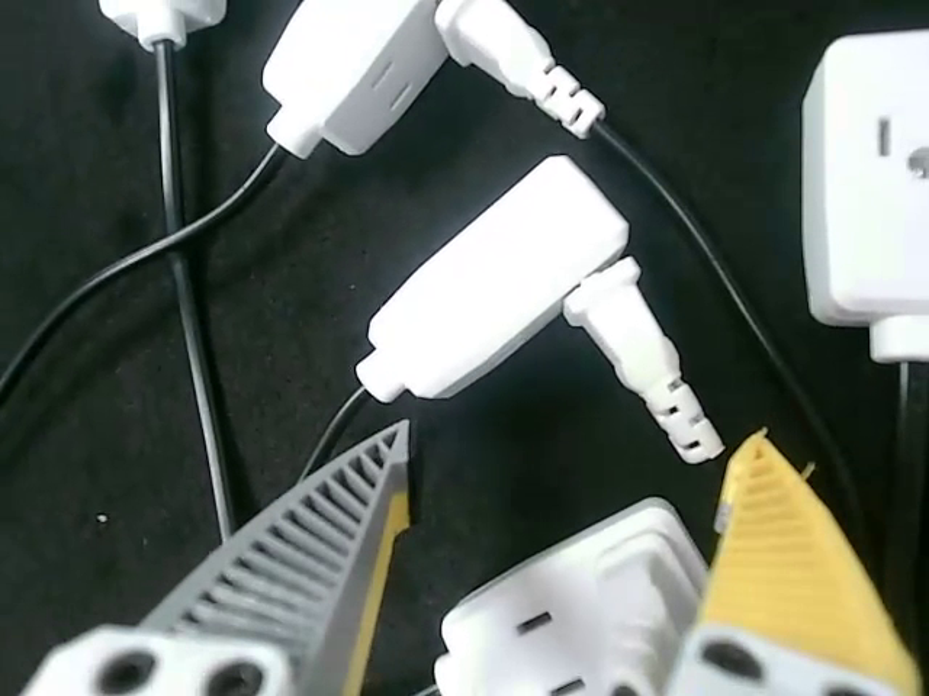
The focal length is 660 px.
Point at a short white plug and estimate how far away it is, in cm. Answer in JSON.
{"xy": [646, 361], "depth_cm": 11.8}
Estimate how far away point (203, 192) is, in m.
0.166
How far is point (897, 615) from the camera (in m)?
0.113
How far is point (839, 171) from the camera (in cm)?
11.3
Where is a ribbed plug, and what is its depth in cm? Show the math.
Location: (508, 51)
Opposite edges: (502, 83), (540, 35)
Span in pixels = √((540 − 502)² + (83 − 35)²) = 61 px
Physical span ≈ 1.1 cm
Depth = focal length × physical span ÷ span in pixels = 660 × 1.1 ÷ 61 = 11.9 cm
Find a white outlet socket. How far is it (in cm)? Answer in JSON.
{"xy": [572, 624], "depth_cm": 11.5}
